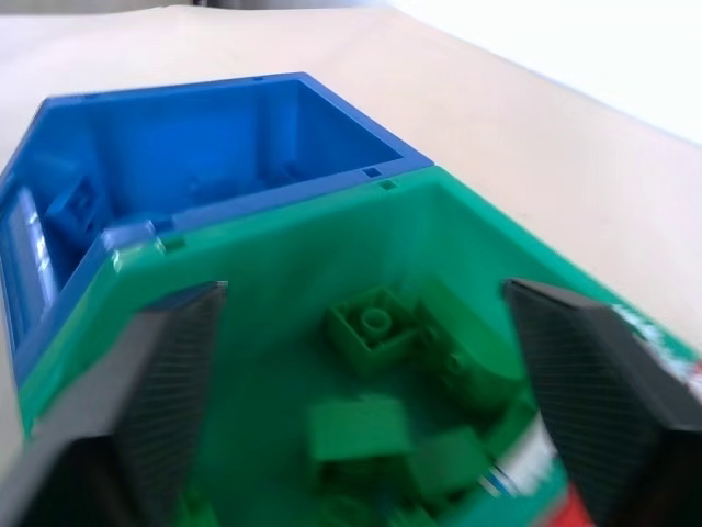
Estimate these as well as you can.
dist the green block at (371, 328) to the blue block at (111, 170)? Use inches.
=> roughly 6.2 in
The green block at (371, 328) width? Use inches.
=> Approximately 1.5 in.
